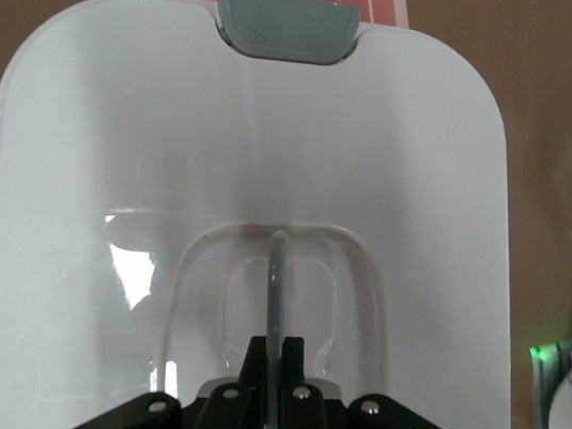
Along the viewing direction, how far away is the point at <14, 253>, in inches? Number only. 6.8
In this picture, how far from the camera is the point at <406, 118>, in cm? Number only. 20.1
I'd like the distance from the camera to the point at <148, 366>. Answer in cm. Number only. 18.7
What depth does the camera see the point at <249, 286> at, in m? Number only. 0.197
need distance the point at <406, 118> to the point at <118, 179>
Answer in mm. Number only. 140
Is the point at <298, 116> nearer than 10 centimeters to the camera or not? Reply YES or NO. NO
